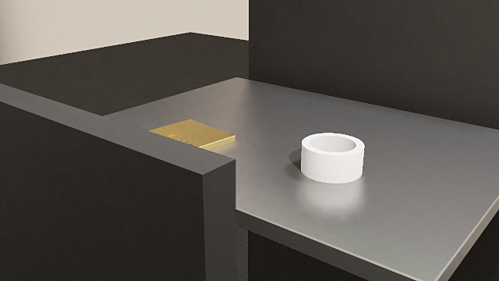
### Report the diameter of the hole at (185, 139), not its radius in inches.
1.2

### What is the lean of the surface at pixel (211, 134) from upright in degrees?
90

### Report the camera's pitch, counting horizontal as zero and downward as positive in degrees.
21

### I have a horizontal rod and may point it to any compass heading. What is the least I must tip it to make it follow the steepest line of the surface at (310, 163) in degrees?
90

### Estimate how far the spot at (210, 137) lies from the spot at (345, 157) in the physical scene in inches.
11.3

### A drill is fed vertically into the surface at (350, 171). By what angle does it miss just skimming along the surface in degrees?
0

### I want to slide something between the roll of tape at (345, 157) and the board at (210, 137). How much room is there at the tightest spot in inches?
6.5

